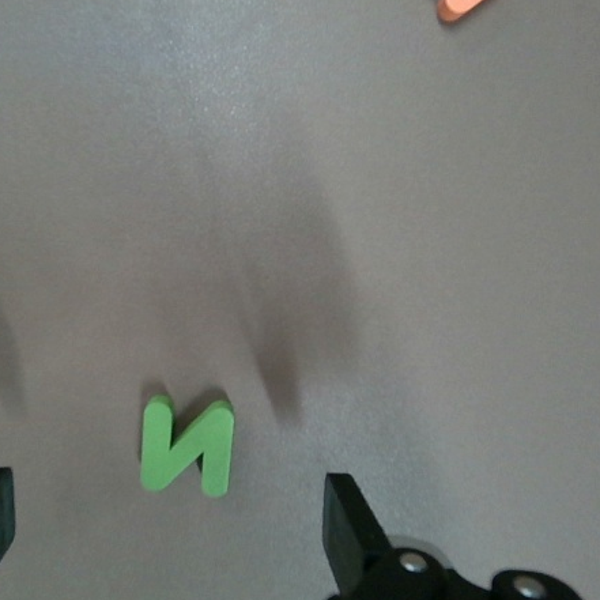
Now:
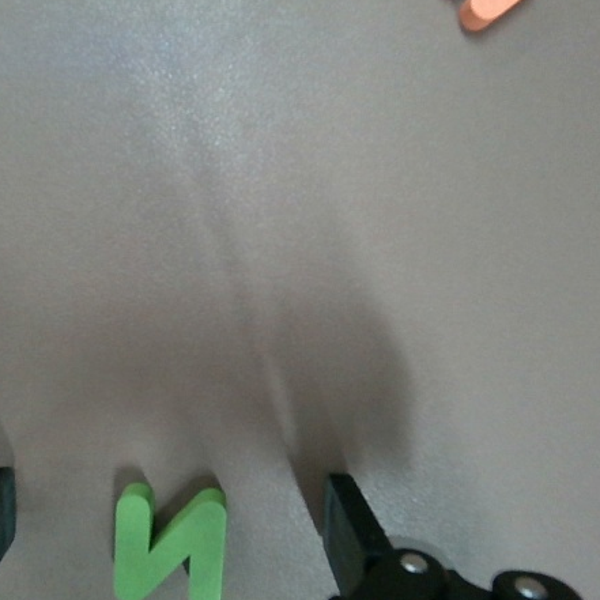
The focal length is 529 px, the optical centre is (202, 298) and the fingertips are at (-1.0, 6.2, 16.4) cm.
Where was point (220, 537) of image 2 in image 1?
[228, 438]
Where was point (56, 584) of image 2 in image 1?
[92, 477]
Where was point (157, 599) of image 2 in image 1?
[175, 490]
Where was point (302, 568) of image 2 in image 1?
[293, 467]
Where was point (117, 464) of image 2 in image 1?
[141, 378]
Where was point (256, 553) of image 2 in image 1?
[257, 453]
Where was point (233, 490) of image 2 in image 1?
[239, 402]
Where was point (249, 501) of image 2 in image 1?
[252, 412]
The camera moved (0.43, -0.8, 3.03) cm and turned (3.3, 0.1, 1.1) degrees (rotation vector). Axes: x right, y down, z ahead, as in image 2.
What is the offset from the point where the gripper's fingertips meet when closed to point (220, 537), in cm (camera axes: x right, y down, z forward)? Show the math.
Same point in image 1: (228, 438)
Lens distortion: small
Without the rotation = (228, 438) rotated by (-3.3, -0.1, -1.1) degrees = (231, 471)
Disparity in y = 471 - 537 = -66 px
Pixels from centre = 471 - 298 = 173 px
Depth = (focal length * move down - pixels from centre * move ahead) / disparity = (529 * (-0.8) - 173 * 3.03) / (-66) = (-423.2 - 524.19) / (-66) = -947.39 / (-66) = 14.4 cm
Right of the camera = (x - centre x) * depth / focal length = (220 - 202) * 14.4 / 529 = 0.5 cm
Down from the camera = (y - centre y) * depth / focal length = (537 - 298) * 14.4 / 529 = 6.5 cm
From the fingertips = (right, down, depth) - fingertips = (0.5, 6.5, 14.4) - (-1.0, 6.2, 16.4) = (1.5, 0.3, -2.0) cm
Between the fingers? yes
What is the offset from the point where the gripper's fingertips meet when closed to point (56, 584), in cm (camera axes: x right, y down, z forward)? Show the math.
Same point in image 1: (92, 477)
Lens distortion: small
Without the rotation = (92, 477) rotated by (-3.3, -0.1, -1.1) degrees = (92, 514)
Disparity in y = 514 - 584 = -70 px
Pixels from centre = 514 - 298 = 216 px
Depth = (focal length * move down - pixels from centre * move ahead) / disparity = (529 * (-0.8) - 216 * 3.03) / (-70) = (-423.2 - 654.48) / (-70) = -1077.68 / (-70) = 15.4 cm
Right of the camera = (x - centre x) * depth / focal length = (56 - 202) * 15.4 / 529 = -4.3 cm
Down from the camera = (y - centre y) * depth / focal length = (584 - 298) * 15.4 / 529 = 8.3 cm
From the fingertips = (right, down, depth) - fingertips = (-4.3, 8.3, 15.4) - (-1.0, 6.2, 16.4) = (-3.3, 2.1, -1.0) cm
Between the fingers? no
